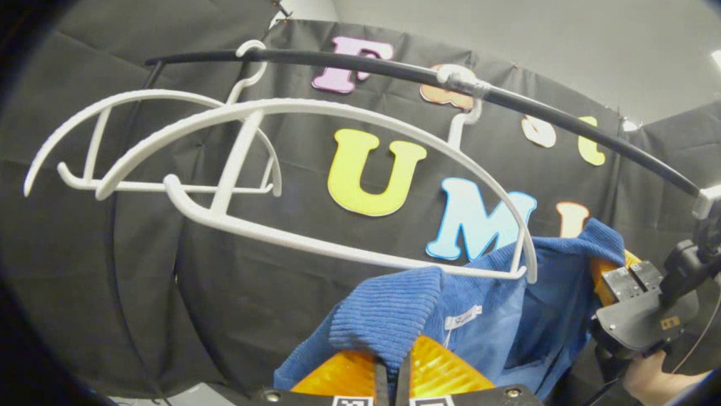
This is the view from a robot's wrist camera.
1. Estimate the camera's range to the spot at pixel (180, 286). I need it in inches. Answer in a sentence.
I'd say 34 inches.
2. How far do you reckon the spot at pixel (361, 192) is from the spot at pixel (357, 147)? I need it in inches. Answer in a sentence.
That's roughly 7 inches.
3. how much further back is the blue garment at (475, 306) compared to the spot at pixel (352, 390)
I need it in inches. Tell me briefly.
Something like 4 inches.
